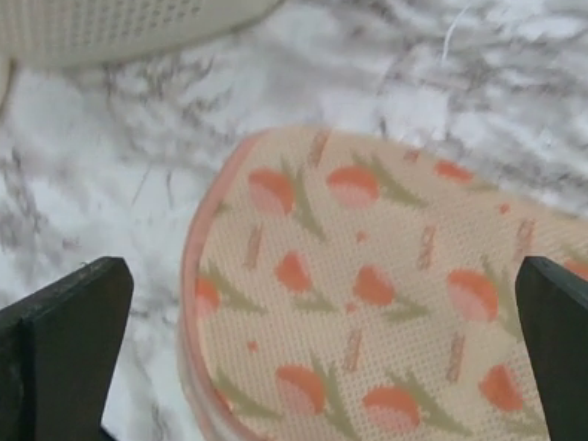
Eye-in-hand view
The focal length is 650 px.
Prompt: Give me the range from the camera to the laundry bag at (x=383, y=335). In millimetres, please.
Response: approx. 322 millimetres

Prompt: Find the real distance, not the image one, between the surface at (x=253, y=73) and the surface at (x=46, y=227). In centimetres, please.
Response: approx. 18.2 centimetres

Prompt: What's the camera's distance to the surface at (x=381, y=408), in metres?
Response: approx. 0.314 metres

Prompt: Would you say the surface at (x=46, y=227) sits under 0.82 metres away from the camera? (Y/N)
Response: Y

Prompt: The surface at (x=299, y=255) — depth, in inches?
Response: approx. 13.5 inches

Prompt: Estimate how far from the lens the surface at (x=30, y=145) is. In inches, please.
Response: approx. 19.1 inches

